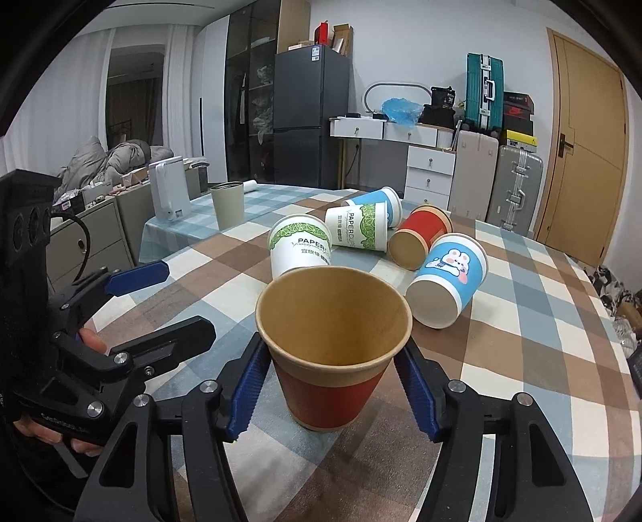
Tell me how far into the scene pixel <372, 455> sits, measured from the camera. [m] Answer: approx. 0.12 m
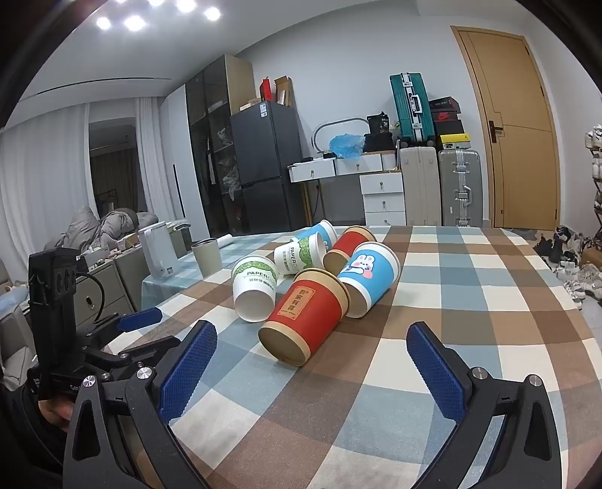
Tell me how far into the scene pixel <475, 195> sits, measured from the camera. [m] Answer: approx. 1.42 m
